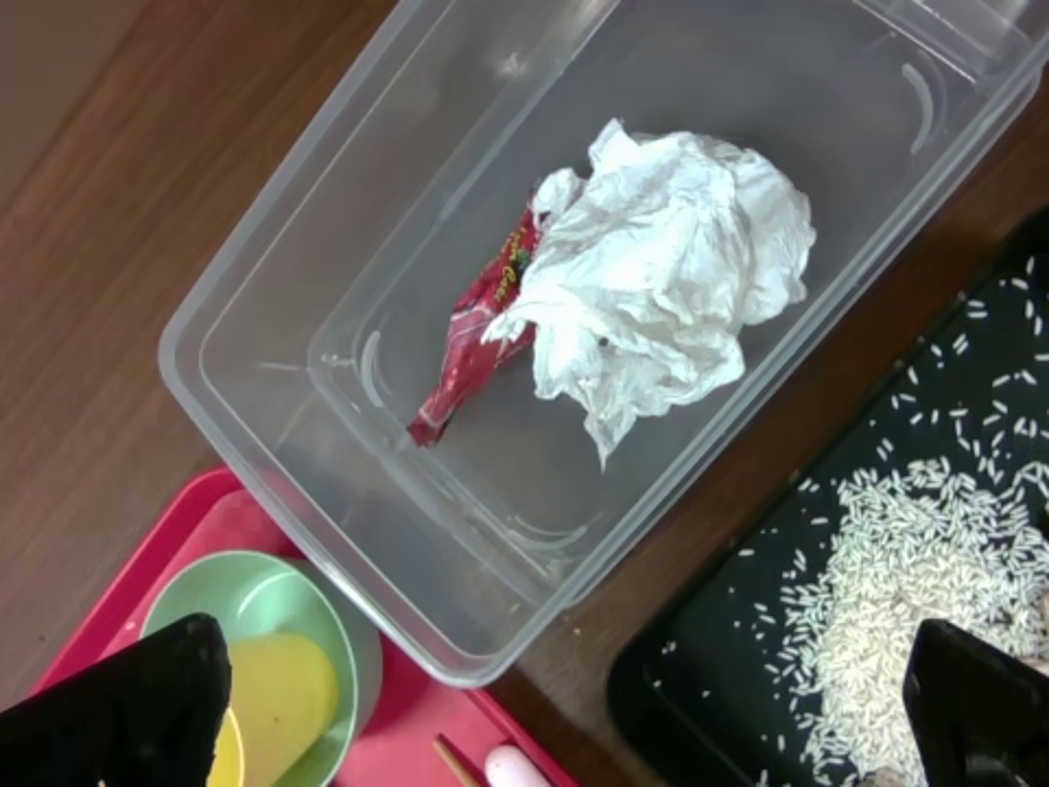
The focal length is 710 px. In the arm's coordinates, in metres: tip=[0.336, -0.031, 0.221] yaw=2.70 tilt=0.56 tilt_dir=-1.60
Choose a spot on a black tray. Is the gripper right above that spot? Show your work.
Black tray: pixel (696, 700)
Where the gripper would land: (694, 510)
Offset right in the image ~ 0.000 m
Offset up in the image ~ -0.083 m
Image right, in the arm's axes = (cos(yaw), sin(yaw)) = (cos(2.70), sin(2.70)) = (-0.904, 0.427)
Image up, in the arm's axes = (-sin(yaw), cos(yaw)) = (-0.427, -0.904)
Move = offset right * image right + offset up * image up = 0.000 * (-0.904, 0.427) + (-0.083) * (-0.427, -0.904) = (0.035, 0.075) m
Target = tip + move = (0.336, -0.031) + (0.035, 0.075) = (0.371, 0.044) m
Length of the move = sqrt(0.035**2 + 0.075**2) = 0.083 m
Lined up (within 0.02 m)? 0.083 >= 0.02, so no
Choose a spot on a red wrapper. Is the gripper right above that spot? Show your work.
Red wrapper: pixel (473, 361)
Where the gripper would land: (694, 510)
Offset right in the image ~ -0.099 m
Offset up in the image ~ 0.067 m
Image right, in the arm's axes = (cos(yaw), sin(yaw)) = (cos(2.70), sin(2.70)) = (-0.904, 0.427)
Image up, in the arm's axes = (-sin(yaw), cos(yaw)) = (-0.427, -0.904)
Move = offset right * image right + offset up * image up = -0.099 * (-0.904, 0.427) + 0.067 * (-0.427, -0.904) = (0.061, -0.103) m
Target = tip + move = (0.336, -0.031) + (0.061, -0.103) = (0.397, -0.134) m
Length of the move = sqrt(0.061**2 + (-0.103)**2) = 0.120 m
Lined up (within 0.02 m)? 0.120 >= 0.02, so no
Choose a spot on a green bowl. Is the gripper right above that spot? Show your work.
Green bowl: pixel (239, 586)
Where the gripper would land: (694, 510)
Offset right in the image ~ -0.216 m
Offset up in the image ~ -0.040 m
Image right, in the arm's axes = (cos(yaw), sin(yaw)) = (cos(2.70), sin(2.70)) = (-0.904, 0.427)
Image up, in the arm's axes = (-sin(yaw), cos(yaw)) = (-0.427, -0.904)
Move = offset right * image right + offset up * image up = -0.216 * (-0.904, 0.427) + (-0.040) * (-0.427, -0.904) = (0.212, -0.056) m
Target = tip + move = (0.336, -0.031) + (0.212, -0.056) = (0.548, -0.087) m
Length of the move = sqrt(0.212**2 + (-0.056)**2) = 0.219 m
Lined up (within 0.02 m)? 0.219 >= 0.02, so no
